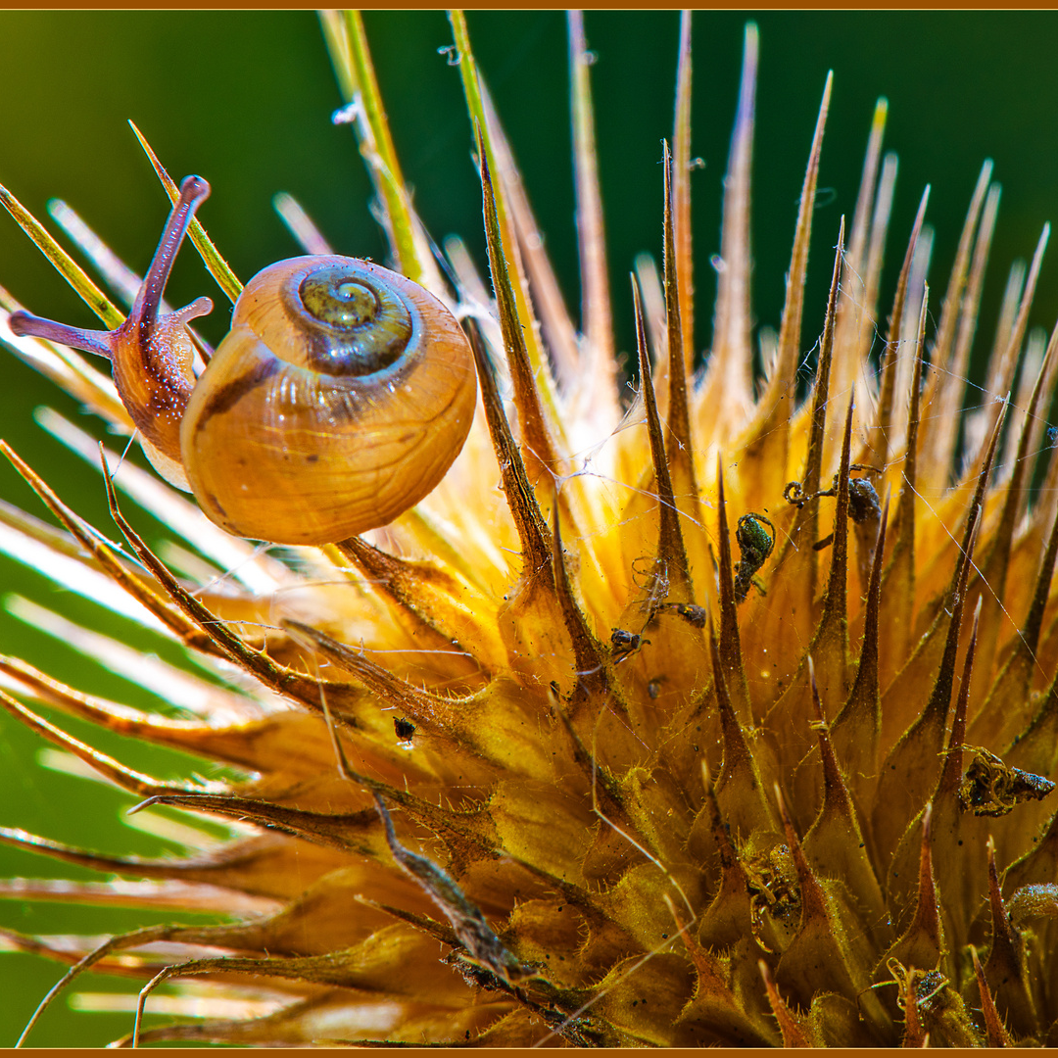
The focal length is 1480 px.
Looking at this picture, how long is the golden spike @ column 787, row 336? Tell me briefly.

It's about 0.5 in long.

For this image, determine the depth of the snail shell. Tell me briefly.

It's 1.4 in away.

